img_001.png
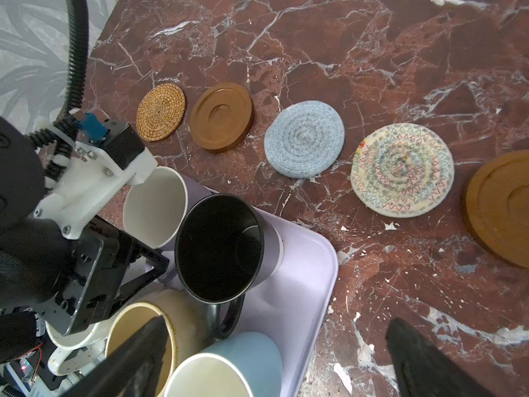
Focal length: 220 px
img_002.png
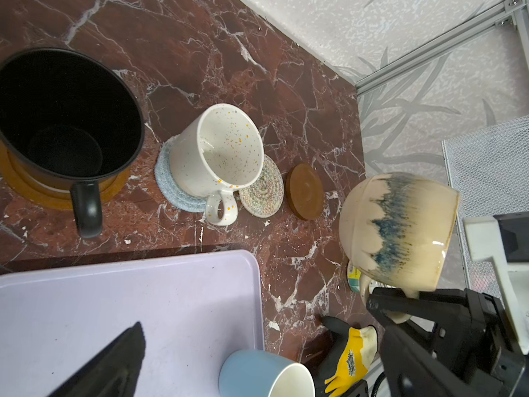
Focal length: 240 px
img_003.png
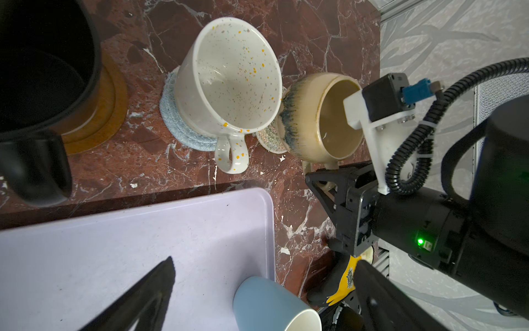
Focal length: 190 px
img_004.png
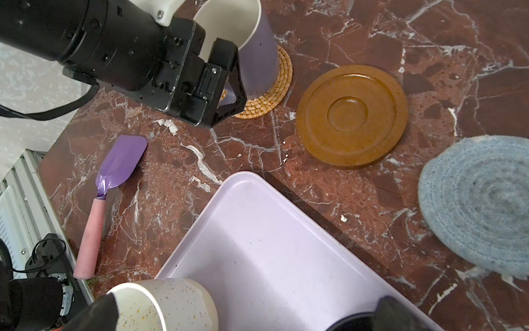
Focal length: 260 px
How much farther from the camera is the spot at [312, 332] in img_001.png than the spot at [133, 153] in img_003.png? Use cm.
4.4 centimetres
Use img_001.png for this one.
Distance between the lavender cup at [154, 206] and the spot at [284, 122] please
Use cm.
20.0 centimetres
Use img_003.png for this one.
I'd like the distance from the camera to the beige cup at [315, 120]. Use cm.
19.5 centimetres
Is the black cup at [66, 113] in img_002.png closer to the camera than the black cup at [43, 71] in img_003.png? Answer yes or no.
No
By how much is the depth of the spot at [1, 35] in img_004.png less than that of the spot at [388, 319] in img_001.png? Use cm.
11.0 centimetres
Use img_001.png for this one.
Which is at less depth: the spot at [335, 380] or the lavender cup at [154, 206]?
The spot at [335, 380]
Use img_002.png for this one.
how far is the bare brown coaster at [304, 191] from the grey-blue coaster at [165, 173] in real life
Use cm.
27.9 centimetres
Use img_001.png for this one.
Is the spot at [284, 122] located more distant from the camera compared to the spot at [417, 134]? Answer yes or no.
Yes
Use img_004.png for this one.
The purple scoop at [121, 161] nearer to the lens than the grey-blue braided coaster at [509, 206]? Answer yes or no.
No
